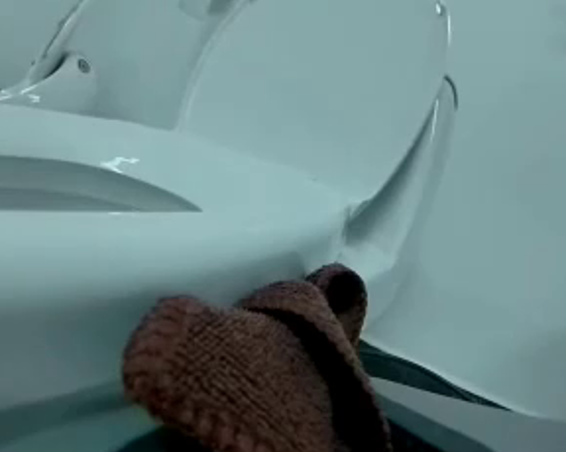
Is the surface at (429, 142) in front of the surface at (148, 63), as seen from the camera? Format: JSON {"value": true}
Is the surface at (344, 189) in front of the surface at (183, 14), as seen from the camera? Format: JSON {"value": true}
Is the surface at (449, 228) in front of the surface at (95, 91), as seen from the camera? Format: JSON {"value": true}
